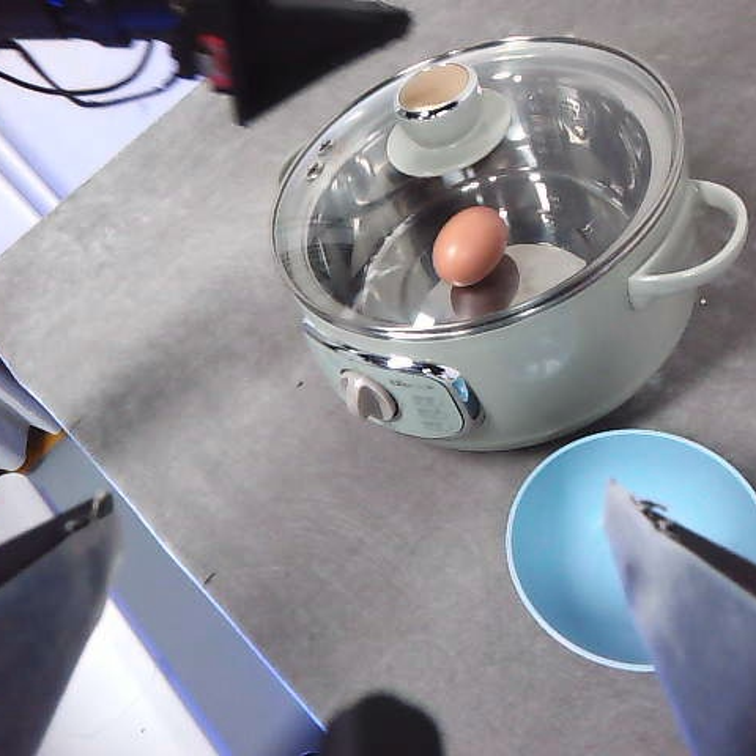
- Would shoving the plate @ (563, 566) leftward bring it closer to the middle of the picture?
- yes
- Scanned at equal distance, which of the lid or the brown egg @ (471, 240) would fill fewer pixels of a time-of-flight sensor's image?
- the brown egg
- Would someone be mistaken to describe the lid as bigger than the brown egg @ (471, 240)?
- no
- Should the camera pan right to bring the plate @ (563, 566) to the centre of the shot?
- yes
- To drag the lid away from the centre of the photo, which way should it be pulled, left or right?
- right
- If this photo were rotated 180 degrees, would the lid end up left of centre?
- yes
